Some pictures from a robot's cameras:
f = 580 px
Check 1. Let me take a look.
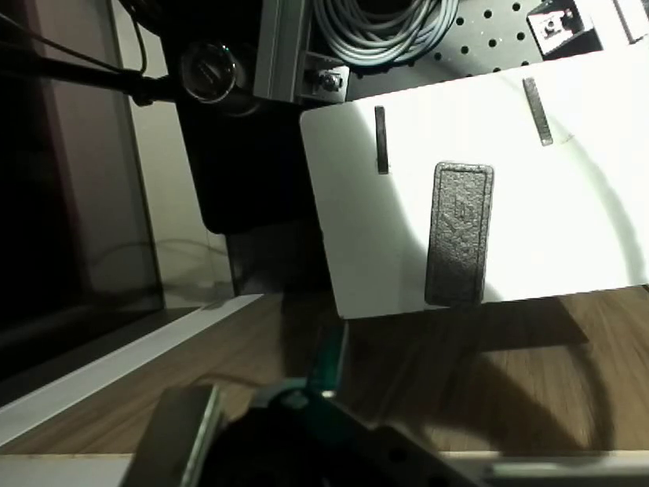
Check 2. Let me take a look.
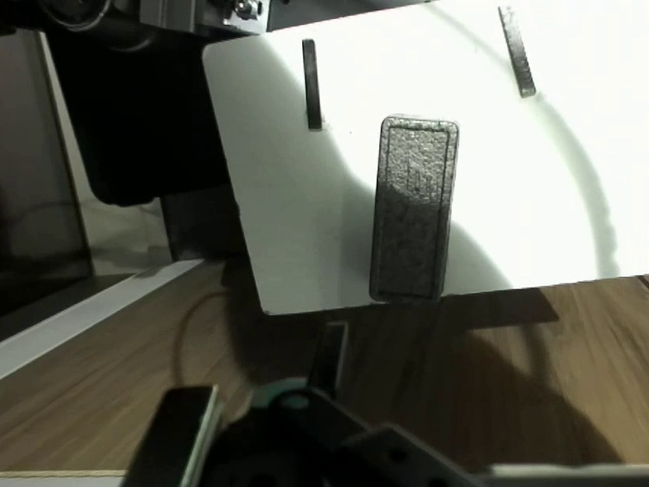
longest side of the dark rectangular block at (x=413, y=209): 4.8 inches
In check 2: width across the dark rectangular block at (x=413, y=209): 2.0 inches
